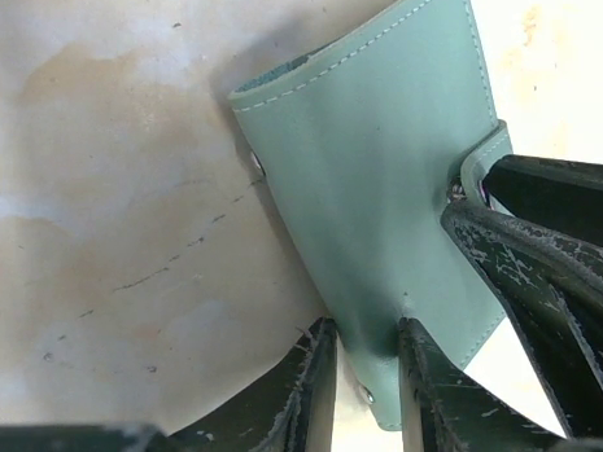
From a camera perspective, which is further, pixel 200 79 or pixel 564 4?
pixel 564 4

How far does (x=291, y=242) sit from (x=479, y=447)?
0.084 meters

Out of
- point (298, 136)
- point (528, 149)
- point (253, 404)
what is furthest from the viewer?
point (528, 149)

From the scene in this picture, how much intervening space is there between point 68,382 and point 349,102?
8.0cm

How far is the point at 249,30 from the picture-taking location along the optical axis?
0.127 metres

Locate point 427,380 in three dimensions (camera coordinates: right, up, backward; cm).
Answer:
(2.2, -2.8, -9.7)

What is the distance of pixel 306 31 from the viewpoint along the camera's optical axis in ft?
0.449

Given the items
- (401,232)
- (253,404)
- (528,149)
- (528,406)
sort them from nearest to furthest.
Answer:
(253,404) < (401,232) < (528,149) < (528,406)

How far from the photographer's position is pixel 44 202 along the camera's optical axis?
0.350 feet

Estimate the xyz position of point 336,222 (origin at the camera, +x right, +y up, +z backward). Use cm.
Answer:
(0.8, 0.1, -12.7)

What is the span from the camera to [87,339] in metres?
0.114

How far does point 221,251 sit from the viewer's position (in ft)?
0.427

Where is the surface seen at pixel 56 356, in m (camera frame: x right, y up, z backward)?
(-0.046, -0.025, -0.111)

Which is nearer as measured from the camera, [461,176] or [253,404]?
[253,404]

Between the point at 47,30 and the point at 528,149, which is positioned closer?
the point at 47,30

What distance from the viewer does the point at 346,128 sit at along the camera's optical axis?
4.84 inches

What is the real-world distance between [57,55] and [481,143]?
10.3cm

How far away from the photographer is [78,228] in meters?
0.111

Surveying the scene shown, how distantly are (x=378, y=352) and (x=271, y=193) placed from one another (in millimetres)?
51

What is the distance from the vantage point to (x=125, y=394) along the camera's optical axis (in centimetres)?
12.0

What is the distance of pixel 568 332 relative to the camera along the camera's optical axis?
0.394 ft

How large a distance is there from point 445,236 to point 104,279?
8.5 cm
